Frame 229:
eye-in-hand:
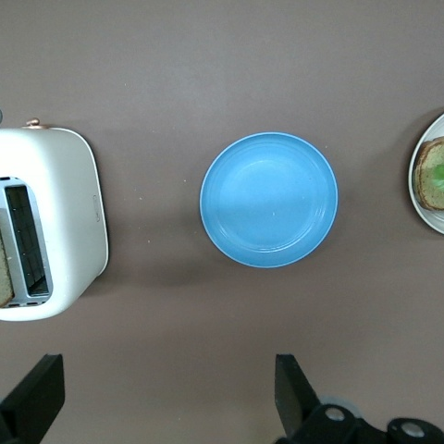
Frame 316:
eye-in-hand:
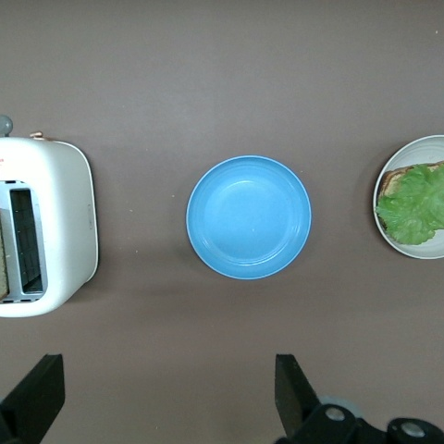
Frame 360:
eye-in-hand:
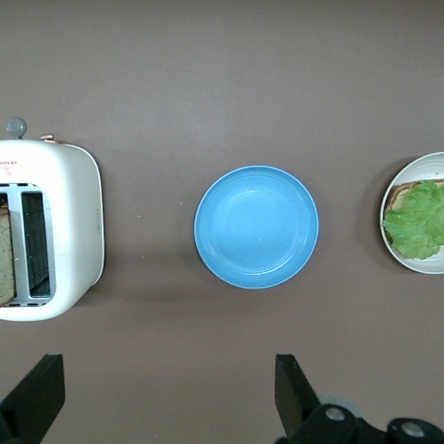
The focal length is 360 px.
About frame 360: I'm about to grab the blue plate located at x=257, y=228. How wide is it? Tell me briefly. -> 20 cm or so.
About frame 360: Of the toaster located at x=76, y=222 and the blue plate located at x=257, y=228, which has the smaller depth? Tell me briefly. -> The toaster, it seems.
